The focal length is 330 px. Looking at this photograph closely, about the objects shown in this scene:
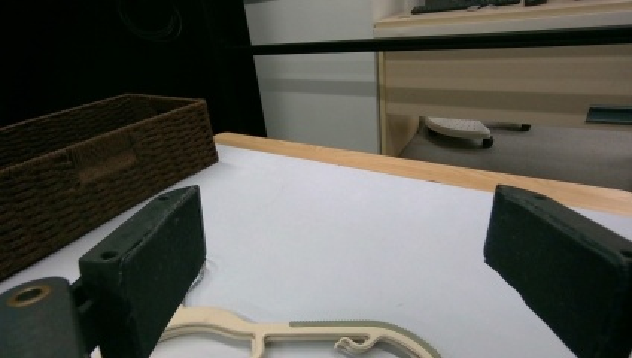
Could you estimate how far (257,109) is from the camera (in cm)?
172.7

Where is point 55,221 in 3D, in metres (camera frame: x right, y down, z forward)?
(-0.338, 0.056, 0.419)

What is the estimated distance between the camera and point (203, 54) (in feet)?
4.73

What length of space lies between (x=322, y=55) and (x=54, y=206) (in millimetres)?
1375

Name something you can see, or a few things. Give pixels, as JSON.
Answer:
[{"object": "hanger", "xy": [298, 333]}]

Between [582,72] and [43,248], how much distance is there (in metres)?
1.51

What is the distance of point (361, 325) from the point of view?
0.28 m

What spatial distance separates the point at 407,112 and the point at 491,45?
60.0 centimetres

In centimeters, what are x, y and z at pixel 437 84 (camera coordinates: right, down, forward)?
(52.7, -40.8, 139.6)

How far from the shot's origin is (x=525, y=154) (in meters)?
1.67

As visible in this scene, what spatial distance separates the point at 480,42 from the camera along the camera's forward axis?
951mm

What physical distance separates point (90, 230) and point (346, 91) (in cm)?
133.4

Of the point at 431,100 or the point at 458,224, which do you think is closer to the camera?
the point at 458,224

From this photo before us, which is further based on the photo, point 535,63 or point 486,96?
point 486,96

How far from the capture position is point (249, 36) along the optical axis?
5.102ft

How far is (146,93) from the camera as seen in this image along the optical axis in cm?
129.1

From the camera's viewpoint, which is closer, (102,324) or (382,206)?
(102,324)

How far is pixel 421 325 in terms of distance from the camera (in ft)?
0.88
